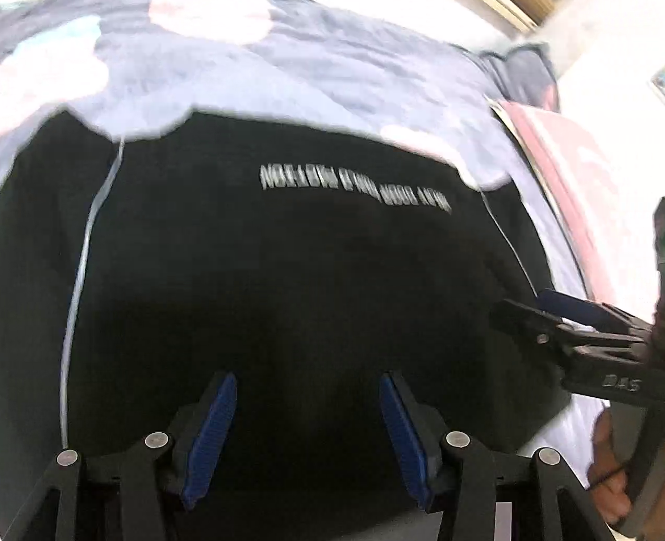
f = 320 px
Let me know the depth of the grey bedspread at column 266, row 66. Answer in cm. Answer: 38.9 centimeters.
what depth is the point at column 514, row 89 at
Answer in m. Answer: 0.680 meters.
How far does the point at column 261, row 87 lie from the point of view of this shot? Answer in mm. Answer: 363 millimeters.
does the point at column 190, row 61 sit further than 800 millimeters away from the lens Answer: No.
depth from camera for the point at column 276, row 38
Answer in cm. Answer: 43.2 centimeters.
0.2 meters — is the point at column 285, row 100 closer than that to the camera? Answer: No.
